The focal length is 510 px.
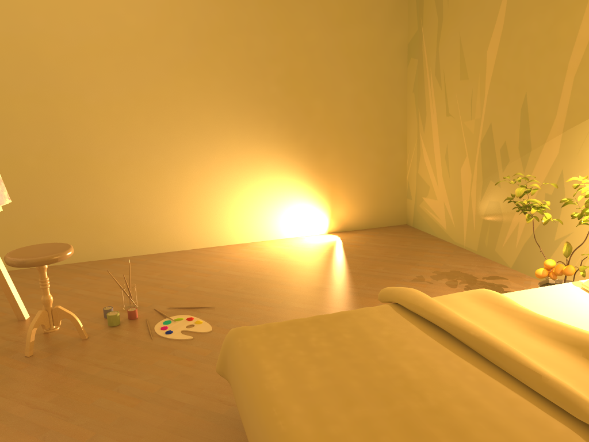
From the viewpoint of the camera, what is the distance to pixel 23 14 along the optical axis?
401 cm

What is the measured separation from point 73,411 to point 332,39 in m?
3.80

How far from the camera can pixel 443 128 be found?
178 inches

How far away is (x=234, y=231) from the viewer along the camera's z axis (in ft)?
15.9

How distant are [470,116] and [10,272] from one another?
404 centimetres

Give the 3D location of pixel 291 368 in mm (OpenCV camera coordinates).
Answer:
(-9, 490, 1694)

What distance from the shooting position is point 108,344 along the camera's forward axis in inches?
114

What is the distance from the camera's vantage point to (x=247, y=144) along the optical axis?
186 inches

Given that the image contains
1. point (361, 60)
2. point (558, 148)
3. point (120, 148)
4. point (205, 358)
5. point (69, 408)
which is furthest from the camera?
point (361, 60)

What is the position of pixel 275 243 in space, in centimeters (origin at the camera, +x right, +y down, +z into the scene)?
(-18, 21, 486)

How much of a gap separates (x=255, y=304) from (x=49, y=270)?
2.04 m

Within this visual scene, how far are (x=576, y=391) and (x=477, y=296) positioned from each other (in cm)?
82

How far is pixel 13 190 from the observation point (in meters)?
4.24

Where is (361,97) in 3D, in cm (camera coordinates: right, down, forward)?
(65, -120, 495)

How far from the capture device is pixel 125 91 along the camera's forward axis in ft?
14.2

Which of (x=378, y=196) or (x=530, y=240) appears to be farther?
(x=378, y=196)

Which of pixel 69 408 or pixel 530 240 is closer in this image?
pixel 69 408

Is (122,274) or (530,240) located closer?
(530,240)

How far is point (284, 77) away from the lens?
15.4 feet

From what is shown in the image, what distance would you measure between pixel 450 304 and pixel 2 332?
8.63ft

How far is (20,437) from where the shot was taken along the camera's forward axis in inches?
82.1

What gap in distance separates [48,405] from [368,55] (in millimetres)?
3973

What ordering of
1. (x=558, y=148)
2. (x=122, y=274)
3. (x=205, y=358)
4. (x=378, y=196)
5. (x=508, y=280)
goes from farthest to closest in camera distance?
(x=378, y=196)
(x=122, y=274)
(x=508, y=280)
(x=558, y=148)
(x=205, y=358)
